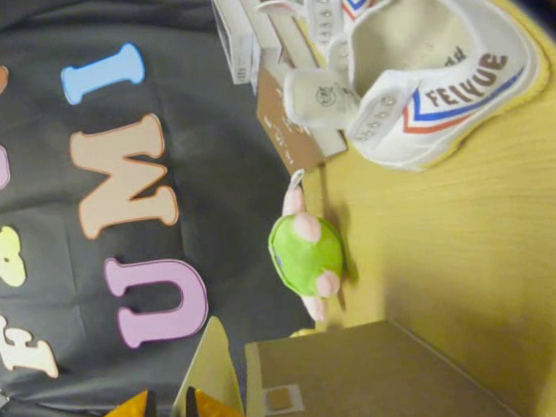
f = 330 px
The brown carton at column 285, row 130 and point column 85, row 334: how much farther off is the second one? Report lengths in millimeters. About 330 mm
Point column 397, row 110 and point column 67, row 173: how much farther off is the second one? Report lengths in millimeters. About 700 mm
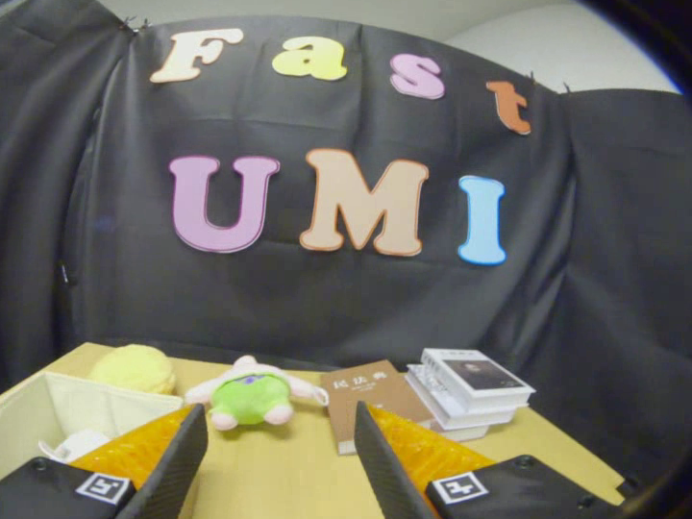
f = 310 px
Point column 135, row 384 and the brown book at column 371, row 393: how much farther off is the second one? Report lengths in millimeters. About 167 mm
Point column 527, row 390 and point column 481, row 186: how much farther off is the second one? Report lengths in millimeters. About 448 mm
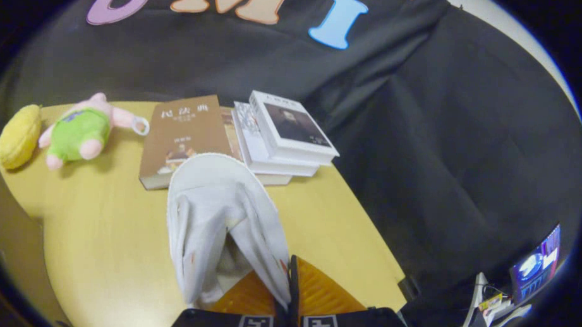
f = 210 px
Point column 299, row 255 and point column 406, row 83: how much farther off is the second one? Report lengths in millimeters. About 475 mm
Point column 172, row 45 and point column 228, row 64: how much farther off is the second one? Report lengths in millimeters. About 141 mm
